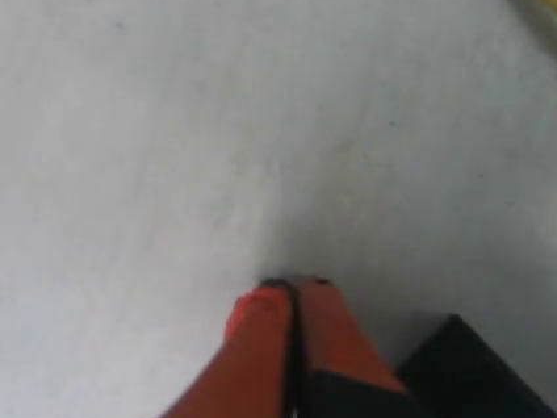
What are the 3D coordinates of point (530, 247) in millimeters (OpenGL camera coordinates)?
(49, -7, -125)

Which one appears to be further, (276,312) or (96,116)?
(96,116)

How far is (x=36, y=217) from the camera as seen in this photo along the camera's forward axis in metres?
0.126

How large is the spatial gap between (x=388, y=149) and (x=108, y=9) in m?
0.059

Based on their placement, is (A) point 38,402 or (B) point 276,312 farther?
(A) point 38,402

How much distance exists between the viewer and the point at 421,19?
0.390 feet

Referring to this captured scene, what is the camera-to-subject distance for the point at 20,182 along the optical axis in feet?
0.411

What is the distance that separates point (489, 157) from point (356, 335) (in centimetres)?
4.8

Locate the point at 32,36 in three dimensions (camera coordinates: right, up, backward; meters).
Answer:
(-0.046, 0.033, -0.121)

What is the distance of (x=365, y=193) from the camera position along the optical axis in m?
0.124

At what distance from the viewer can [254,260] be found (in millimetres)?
126

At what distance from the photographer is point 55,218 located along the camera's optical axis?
0.126m

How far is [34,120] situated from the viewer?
12.4 cm

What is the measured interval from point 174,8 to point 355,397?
78 millimetres

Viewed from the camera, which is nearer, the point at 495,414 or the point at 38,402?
the point at 495,414

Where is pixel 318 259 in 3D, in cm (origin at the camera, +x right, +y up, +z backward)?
(0.8, -1.0, -12.6)

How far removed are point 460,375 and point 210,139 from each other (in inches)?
2.46

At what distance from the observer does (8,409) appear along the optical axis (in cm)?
13.2

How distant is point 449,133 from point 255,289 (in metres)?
0.047

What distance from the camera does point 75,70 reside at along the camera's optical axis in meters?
0.122
